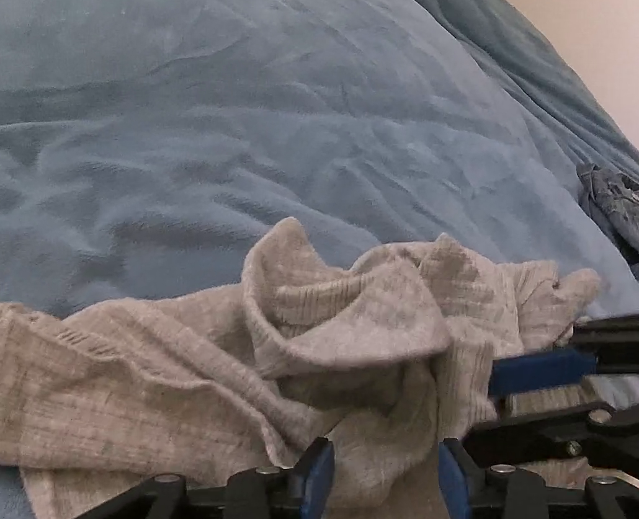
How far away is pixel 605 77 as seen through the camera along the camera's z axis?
3.071 feet

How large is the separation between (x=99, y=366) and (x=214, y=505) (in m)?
0.087

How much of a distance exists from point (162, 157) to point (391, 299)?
0.179 meters

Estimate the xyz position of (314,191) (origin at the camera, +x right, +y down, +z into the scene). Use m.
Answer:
(-0.004, -0.047, 0.314)

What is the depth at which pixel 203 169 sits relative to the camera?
0.941 feet

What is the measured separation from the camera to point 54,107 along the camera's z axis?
27.1 cm

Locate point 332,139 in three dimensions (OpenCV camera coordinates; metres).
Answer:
(0.008, -0.094, 0.354)

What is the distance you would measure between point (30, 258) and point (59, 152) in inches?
3.52

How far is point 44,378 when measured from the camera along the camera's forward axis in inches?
5.43

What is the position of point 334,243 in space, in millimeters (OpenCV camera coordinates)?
(9, -10, 288)

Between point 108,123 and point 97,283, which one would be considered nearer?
point 97,283

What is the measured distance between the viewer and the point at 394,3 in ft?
1.875

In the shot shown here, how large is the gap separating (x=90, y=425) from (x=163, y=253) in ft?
0.378

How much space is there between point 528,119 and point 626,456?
0.670 metres

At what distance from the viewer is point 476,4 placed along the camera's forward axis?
3.250ft

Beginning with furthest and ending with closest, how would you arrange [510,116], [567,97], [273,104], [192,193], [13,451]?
[567,97]
[510,116]
[273,104]
[192,193]
[13,451]

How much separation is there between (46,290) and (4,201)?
6.9 cm

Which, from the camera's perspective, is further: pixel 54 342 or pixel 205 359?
pixel 205 359

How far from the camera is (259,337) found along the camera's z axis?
188 millimetres

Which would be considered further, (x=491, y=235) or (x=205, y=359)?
(x=491, y=235)

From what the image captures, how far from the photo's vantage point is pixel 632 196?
0.589 metres

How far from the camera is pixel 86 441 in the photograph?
0.136 meters

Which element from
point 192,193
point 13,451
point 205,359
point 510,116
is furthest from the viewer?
point 510,116
